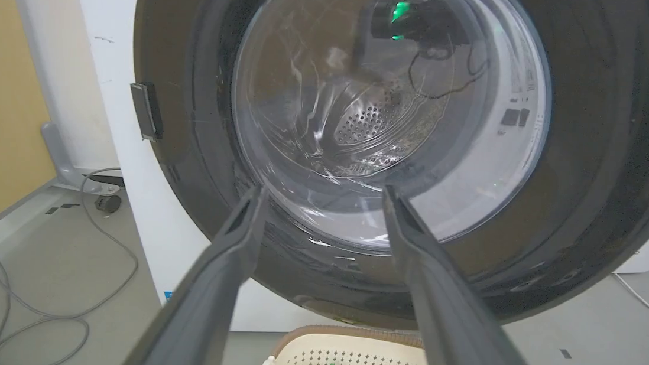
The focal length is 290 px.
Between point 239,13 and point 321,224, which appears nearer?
point 239,13

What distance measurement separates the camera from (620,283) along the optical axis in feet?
2.504

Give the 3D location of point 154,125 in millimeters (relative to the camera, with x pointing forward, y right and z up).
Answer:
(307, -183, 61)

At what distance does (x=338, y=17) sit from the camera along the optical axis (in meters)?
0.319

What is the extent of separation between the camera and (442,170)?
40.2 centimetres

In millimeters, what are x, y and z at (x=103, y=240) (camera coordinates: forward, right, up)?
(792, -615, -162)

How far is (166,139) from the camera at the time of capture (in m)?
0.322

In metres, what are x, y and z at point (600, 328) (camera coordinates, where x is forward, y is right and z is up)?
(0.644, 0.658, -0.350)

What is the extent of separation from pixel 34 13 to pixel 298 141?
889 mm

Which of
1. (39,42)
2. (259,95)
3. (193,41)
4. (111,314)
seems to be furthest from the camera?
(39,42)

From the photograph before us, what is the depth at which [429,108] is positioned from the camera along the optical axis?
1.242 feet

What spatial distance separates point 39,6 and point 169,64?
79.8 centimetres

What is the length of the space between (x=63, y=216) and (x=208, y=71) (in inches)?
35.72

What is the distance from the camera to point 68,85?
2.690 ft

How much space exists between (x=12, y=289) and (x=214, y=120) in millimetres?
744

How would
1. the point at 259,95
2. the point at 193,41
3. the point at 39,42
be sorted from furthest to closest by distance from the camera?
the point at 39,42, the point at 259,95, the point at 193,41

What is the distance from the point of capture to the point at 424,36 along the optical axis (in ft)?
1.081

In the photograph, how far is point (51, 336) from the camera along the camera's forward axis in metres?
0.556

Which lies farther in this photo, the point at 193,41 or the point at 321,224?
the point at 321,224

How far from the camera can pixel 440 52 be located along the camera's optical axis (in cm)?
33.8

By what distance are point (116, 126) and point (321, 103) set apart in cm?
25.3

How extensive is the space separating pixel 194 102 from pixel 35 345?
0.626m
